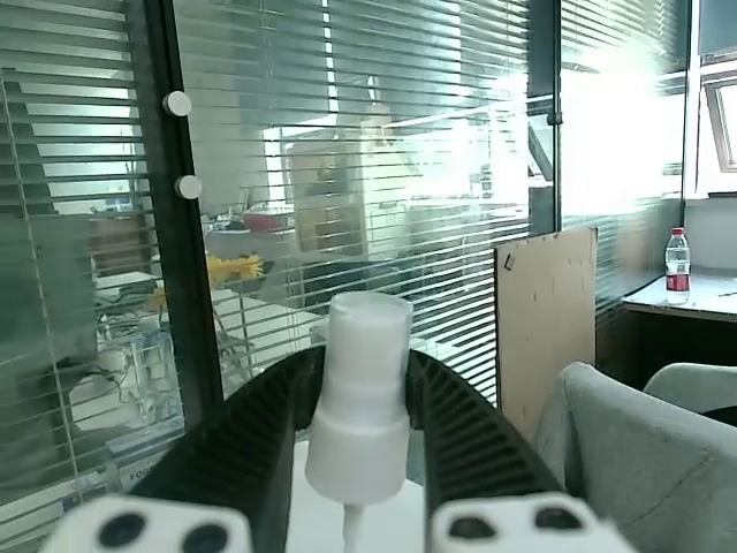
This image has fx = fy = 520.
Query: what is distance of pixel 516,249 to the camera
(Unit: centimeters) Don't use digits.
Result: ninety-one centimetres
Query: what is distance of pixel 538,195 to the camera
(Unit: centimeters) Don't use digits.
Result: one hundred four centimetres
Query: what is distance of pixel 628,119 to the camera
(Unit: centimeters) Don't use digits.
Result: one hundred twenty-five centimetres
Query: what is distance of pixel 250,125 to the camera
(Unit: centimeters) Don't use digits.
Result: sixty-three centimetres
Query: what is distance of pixel 175,138 to the camera
(Unit: centimeters) Don't use digits.
Result: fifty-six centimetres
Query: what is distance of pixel 308,173 to the camera
(Unit: centimeters) Don't use digits.
Result: seventy centimetres
Query: Report the depth value at pixel 514,40. (Unit: centimeters) Don't use digits.
Result: ninety-five centimetres
Query: Can you measure pixel 250,125 to pixel 538,195, in centimeters? Don't use digits.
Result: sixty-three centimetres
